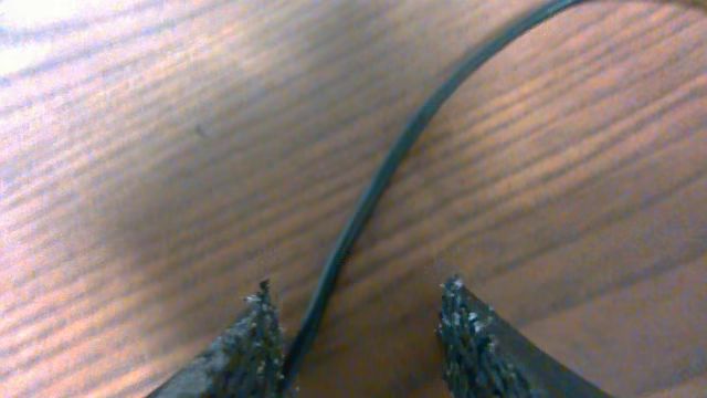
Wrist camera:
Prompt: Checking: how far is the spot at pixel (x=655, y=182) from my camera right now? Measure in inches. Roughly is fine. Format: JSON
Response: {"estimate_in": 4}

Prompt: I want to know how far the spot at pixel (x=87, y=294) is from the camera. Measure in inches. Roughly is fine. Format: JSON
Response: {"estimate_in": 4}

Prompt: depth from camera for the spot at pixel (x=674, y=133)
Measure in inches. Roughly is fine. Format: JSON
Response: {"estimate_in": 4}

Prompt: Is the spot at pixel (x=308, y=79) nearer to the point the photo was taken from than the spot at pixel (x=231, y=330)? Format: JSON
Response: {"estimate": false}

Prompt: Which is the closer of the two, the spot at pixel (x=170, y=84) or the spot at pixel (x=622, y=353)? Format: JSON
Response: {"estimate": "spot at pixel (x=622, y=353)"}

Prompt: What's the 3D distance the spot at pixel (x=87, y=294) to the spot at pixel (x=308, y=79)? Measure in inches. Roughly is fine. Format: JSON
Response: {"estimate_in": 4}

